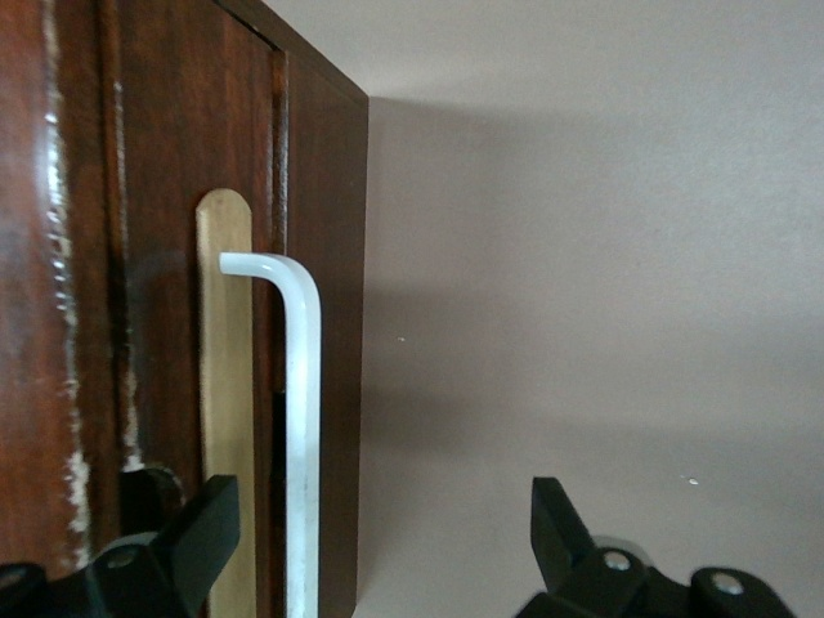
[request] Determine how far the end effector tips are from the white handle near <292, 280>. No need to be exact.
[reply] It measures 8 cm.
